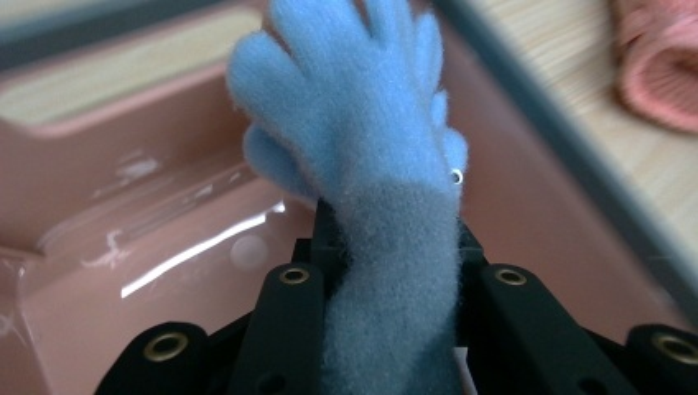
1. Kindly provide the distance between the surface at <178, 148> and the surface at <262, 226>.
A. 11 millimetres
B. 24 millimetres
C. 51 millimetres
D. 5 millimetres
C.
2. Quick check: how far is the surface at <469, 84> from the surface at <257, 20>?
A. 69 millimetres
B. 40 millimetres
A.
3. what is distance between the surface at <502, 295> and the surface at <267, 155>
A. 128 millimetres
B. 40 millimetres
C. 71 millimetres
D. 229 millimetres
C.
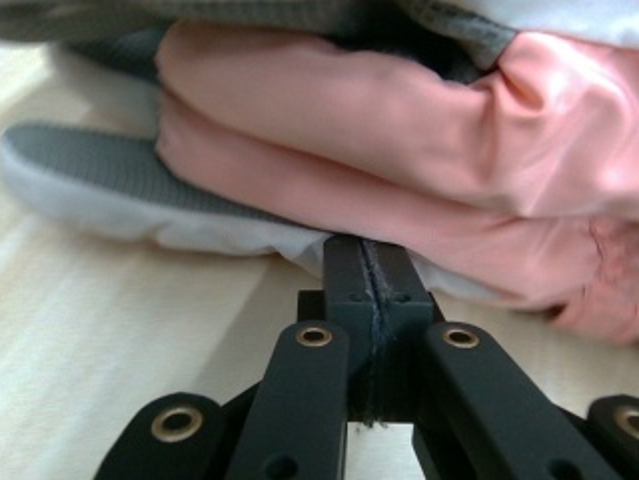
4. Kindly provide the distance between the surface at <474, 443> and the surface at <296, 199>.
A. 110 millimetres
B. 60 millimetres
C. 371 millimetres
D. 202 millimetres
B.
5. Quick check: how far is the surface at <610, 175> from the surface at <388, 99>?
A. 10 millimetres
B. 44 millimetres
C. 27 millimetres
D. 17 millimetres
B.
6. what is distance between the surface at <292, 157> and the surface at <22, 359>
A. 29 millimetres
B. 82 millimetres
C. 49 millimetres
B.
